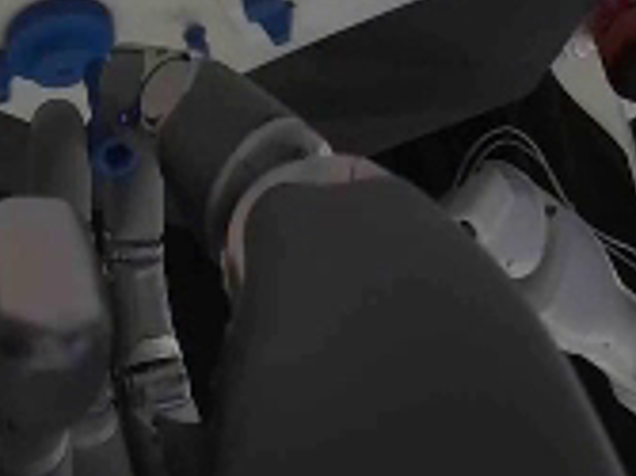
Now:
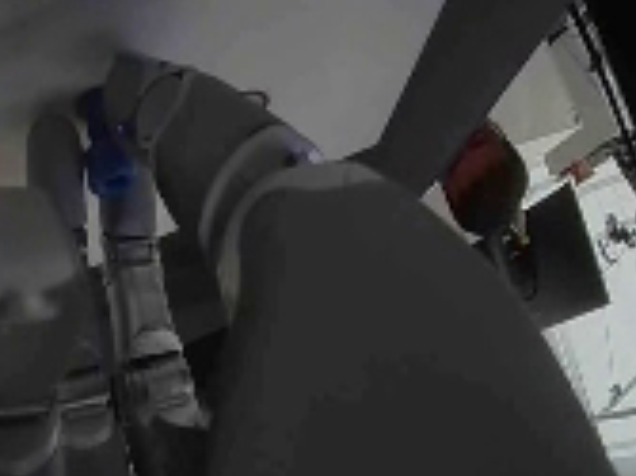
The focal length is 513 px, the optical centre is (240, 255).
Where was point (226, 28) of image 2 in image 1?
out of view
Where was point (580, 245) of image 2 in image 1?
out of view
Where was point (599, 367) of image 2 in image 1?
out of view
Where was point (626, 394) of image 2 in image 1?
out of view
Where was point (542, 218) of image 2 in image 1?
out of view
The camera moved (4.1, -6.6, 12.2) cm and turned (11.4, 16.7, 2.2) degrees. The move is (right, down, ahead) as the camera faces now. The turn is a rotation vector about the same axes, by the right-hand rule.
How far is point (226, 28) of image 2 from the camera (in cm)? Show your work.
Match in image 1: out of view, so can't triangulate
Depth by eye ≈ 12.8 cm
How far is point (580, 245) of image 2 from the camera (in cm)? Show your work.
Match in image 1: out of view, so can't triangulate
Depth by eye ≈ 138.2 cm
